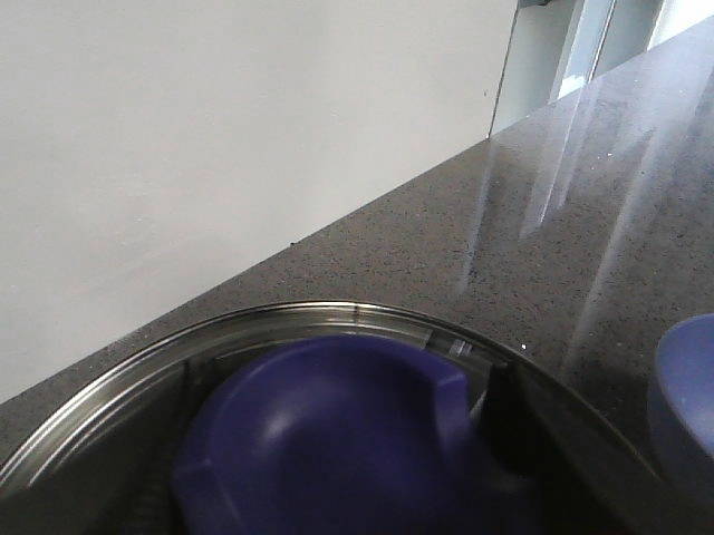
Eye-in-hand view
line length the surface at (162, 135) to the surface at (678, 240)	47.2 centimetres
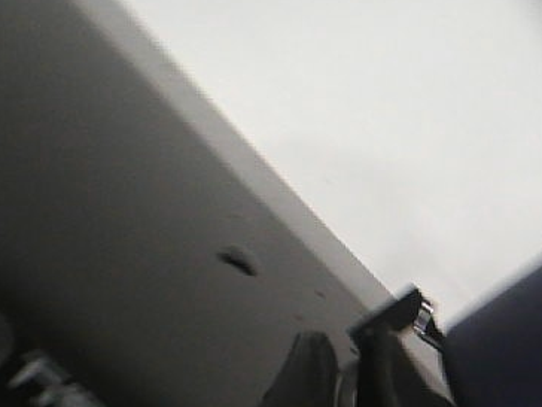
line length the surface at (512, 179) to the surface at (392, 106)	12.2 centimetres
